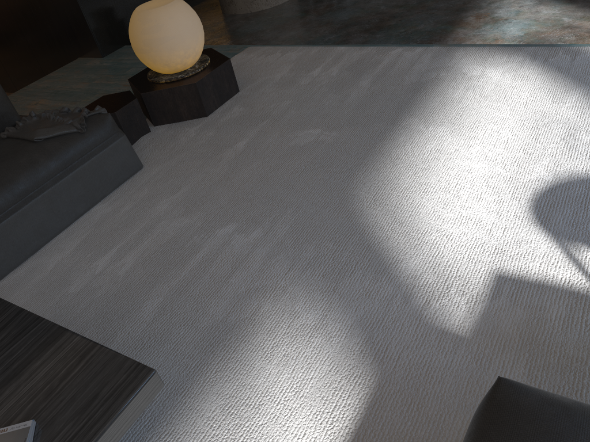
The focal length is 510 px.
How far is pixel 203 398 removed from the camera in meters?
1.57

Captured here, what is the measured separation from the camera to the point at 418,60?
10.7ft

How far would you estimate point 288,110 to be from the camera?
3.05m

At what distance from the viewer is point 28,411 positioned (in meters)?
1.27

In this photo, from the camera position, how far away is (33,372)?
4.50ft

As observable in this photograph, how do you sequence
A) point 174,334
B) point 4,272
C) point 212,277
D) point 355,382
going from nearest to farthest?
point 355,382
point 174,334
point 212,277
point 4,272

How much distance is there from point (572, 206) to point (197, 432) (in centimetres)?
153

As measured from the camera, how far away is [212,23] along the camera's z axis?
21.9ft

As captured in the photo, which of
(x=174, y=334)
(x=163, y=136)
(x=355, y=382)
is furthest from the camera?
(x=163, y=136)

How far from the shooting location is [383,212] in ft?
6.91

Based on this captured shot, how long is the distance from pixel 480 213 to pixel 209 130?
1.71 metres

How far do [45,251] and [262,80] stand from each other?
1837mm

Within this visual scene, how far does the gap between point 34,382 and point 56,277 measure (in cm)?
96

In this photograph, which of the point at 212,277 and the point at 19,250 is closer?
the point at 212,277

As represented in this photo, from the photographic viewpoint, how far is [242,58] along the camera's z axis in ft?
13.0

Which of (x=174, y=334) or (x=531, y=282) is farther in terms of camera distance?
(x=174, y=334)

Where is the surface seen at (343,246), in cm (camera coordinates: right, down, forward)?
(19, 10, 199)

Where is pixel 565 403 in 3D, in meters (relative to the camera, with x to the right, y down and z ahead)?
(0.51, 0.35, 0.96)

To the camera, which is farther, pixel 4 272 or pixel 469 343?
pixel 4 272

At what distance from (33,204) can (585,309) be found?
2.26m

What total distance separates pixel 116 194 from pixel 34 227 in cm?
45

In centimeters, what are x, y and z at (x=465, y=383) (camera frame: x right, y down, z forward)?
(48, 45, 143)

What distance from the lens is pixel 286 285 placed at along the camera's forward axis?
188 centimetres
